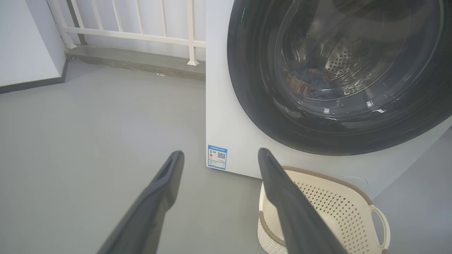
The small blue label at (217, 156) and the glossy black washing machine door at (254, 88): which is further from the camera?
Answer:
The small blue label
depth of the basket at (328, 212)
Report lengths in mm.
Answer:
553 mm
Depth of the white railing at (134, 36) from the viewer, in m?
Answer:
1.23 m
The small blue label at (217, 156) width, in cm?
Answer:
7 cm
